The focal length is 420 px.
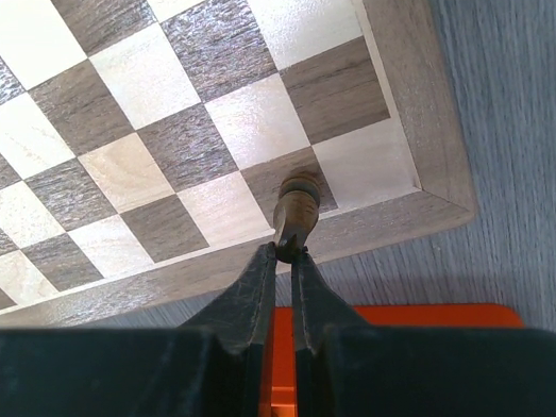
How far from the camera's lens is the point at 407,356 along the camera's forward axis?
3.3 cm

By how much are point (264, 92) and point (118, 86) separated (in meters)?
0.054

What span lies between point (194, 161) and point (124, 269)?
0.241 feet

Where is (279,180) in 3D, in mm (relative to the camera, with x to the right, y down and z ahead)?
(1, -11, 166)

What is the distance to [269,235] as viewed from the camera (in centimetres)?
18.1

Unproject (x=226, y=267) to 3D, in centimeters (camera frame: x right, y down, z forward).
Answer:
(-2.3, 2.7, 19.4)

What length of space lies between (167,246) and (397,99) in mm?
118

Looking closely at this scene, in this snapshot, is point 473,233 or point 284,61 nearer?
point 284,61

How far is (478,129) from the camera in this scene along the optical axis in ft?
0.552

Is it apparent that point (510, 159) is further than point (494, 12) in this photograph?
Yes

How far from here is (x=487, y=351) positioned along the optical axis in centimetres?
3.3

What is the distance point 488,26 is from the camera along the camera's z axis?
0.148 meters

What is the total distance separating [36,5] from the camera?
141mm

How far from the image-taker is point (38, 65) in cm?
15.2

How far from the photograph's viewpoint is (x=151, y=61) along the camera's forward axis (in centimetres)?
14.6

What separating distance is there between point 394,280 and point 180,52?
151 mm

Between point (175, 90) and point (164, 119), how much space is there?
13 mm

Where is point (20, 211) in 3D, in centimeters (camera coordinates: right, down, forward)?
(-11.7, 0.1, 19.2)

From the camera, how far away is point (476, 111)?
0.165m

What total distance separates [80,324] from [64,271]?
3.9 centimetres

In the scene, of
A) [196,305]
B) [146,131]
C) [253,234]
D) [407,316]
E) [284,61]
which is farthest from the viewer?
[196,305]

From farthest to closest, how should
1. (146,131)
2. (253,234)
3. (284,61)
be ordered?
(253,234), (146,131), (284,61)

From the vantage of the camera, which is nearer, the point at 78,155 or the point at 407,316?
the point at 78,155
